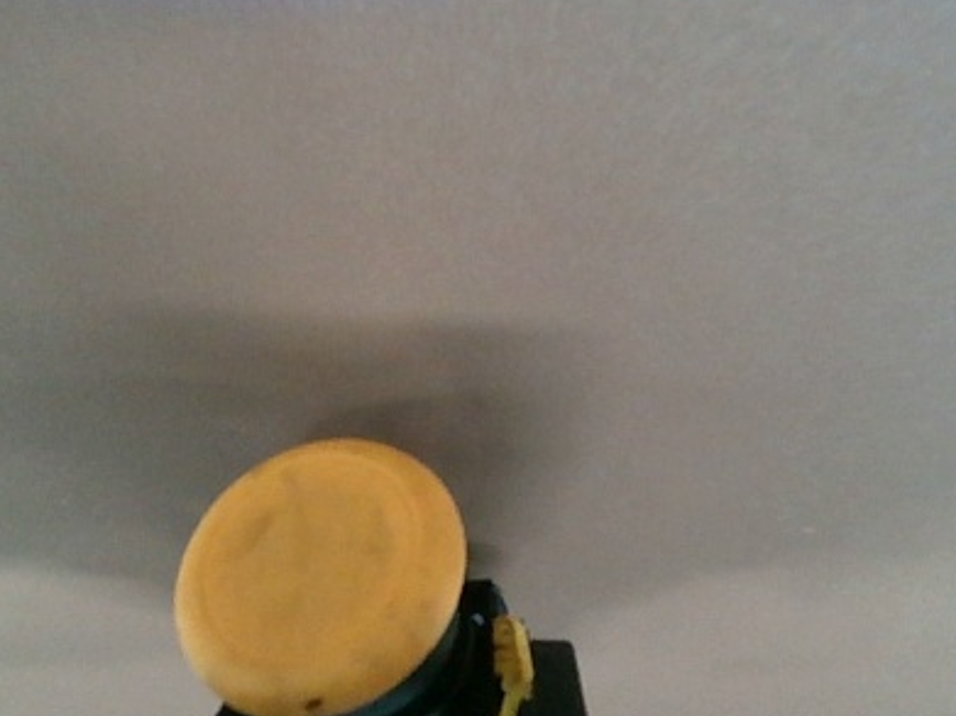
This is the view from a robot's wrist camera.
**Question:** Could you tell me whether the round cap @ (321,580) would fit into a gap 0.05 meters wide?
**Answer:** Yes

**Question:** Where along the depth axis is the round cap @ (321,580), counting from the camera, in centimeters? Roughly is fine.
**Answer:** 11

